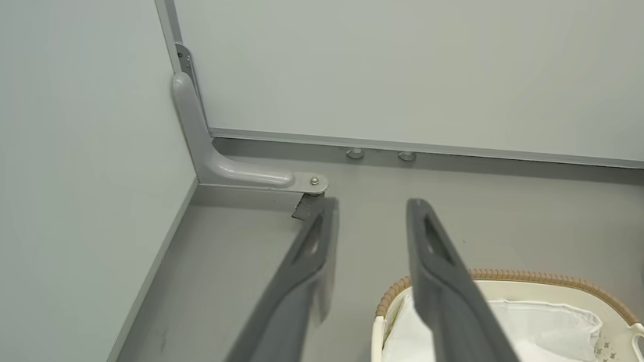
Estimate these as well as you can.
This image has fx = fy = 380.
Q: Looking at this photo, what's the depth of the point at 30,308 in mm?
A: 307 mm
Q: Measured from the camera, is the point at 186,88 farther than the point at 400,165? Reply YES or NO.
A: NO
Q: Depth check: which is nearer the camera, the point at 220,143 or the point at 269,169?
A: the point at 269,169
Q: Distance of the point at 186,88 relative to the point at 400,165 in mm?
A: 435 mm
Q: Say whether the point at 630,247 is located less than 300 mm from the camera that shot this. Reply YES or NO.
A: NO
